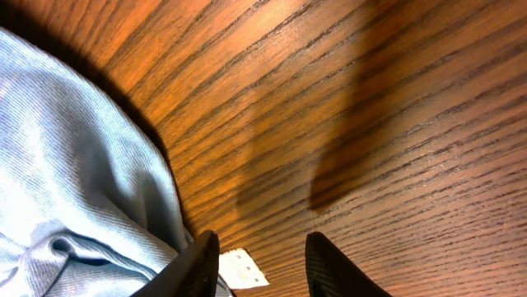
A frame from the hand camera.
Judging by the photo, are the gripper fingertips left of the blue cloth located at 94,233 or right of it? -> Right.
Which direction, right or left, gets the blue cloth located at 94,233 over to the small white tag located at 240,272? -> Right.
Can you tell me whether moving the gripper 30 millimetres forward would leave its fingertips short of the blue cloth located at 94,233? -> No.
